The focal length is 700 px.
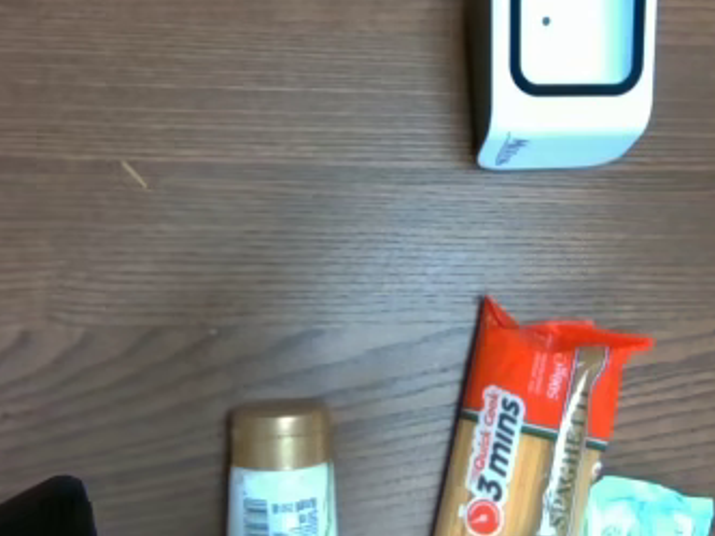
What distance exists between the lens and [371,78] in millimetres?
412

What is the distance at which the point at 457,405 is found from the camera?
39.0 centimetres

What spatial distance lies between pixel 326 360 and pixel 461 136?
15.2cm

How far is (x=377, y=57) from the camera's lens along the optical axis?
0.41 m

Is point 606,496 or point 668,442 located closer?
point 606,496

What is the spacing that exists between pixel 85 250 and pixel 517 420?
0.24 m

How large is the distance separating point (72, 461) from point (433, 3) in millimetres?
324

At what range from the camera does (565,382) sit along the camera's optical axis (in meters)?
0.35

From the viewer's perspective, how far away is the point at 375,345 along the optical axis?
1.285 ft

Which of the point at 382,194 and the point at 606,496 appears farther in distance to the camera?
the point at 382,194

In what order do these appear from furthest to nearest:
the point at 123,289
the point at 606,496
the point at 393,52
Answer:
the point at 393,52, the point at 123,289, the point at 606,496

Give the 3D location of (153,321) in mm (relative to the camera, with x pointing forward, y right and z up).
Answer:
(387, -106, -29)

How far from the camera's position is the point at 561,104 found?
35.0cm

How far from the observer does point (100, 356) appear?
1.258 ft

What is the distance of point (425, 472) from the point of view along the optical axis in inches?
15.13

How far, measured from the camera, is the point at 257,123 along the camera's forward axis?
404 mm

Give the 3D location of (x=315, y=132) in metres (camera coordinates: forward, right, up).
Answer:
(0.406, -0.022, 0.077)

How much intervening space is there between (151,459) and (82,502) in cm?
29.4

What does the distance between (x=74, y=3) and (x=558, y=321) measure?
0.32 m

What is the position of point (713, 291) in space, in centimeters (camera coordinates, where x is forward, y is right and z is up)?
(40.7, 22.1, -1.5)

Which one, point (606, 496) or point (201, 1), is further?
point (201, 1)

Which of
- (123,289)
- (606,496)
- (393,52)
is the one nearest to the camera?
(606,496)

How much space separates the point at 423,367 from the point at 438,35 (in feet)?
0.65
